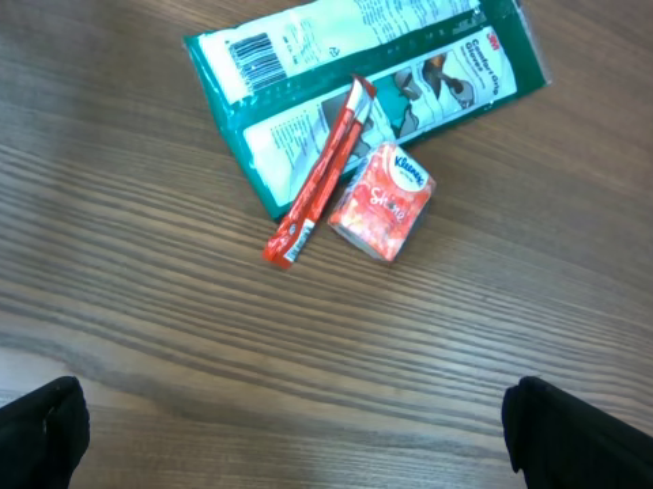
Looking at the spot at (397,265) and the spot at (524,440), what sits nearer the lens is the spot at (524,440).
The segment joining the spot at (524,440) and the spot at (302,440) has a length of 25.8cm.
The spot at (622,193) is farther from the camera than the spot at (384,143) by 11.4cm.
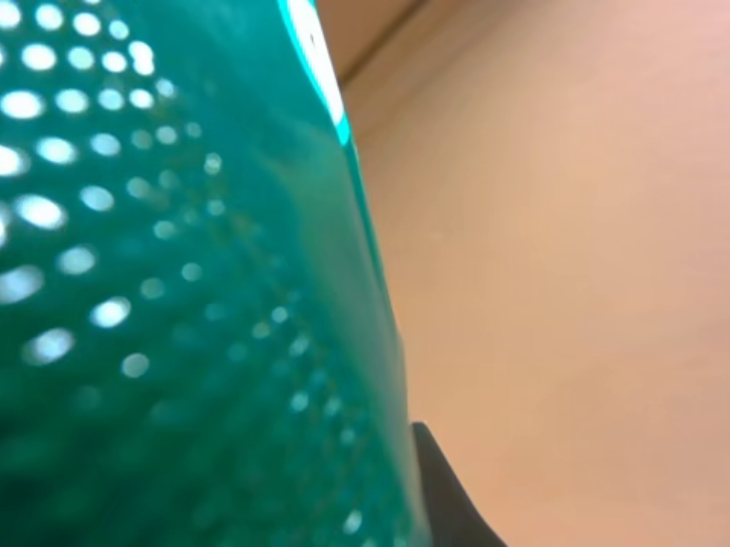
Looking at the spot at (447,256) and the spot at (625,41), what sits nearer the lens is the spot at (625,41).
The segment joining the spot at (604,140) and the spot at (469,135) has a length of 16.2cm.
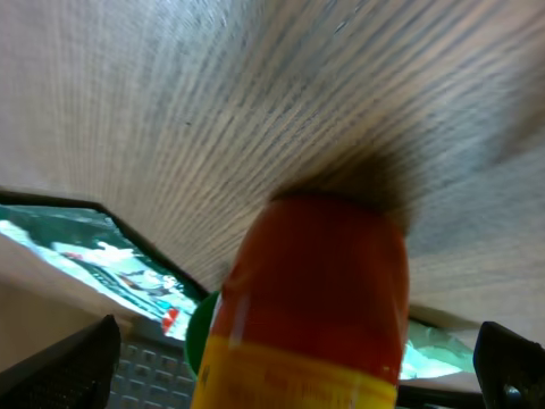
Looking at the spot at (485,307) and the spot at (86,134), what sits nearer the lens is the spot at (86,134).
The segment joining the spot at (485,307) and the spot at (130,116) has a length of 17.3cm.
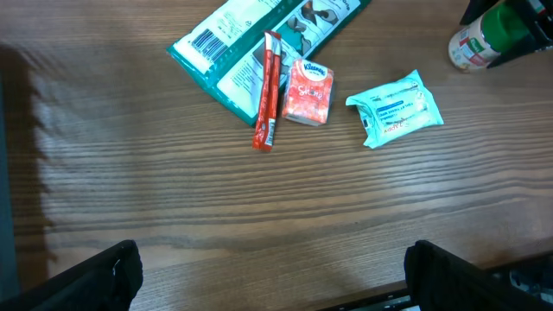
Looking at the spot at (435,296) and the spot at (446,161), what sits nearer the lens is the spot at (435,296).
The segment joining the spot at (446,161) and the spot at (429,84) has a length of 11.6cm.
